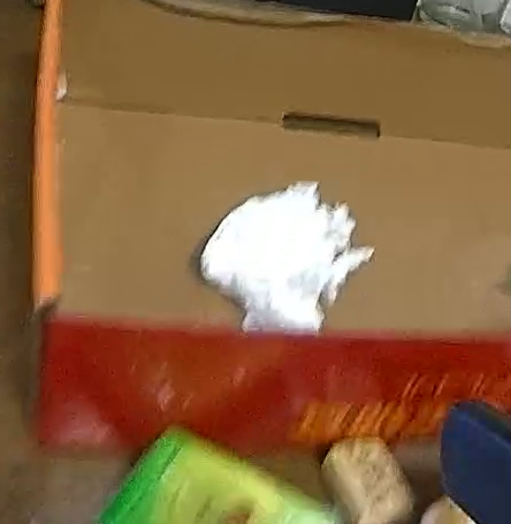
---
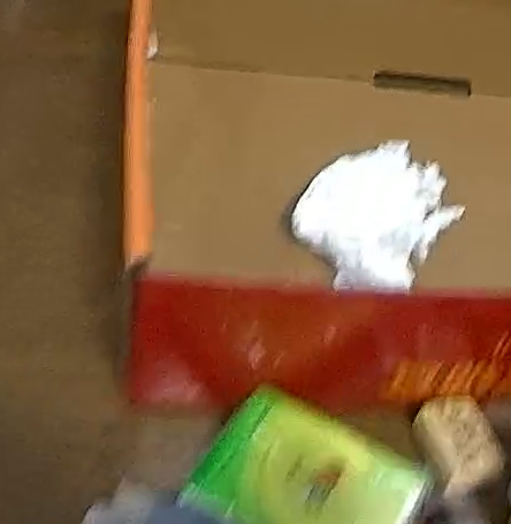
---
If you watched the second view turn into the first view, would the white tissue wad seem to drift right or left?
left
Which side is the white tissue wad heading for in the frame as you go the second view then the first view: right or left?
left
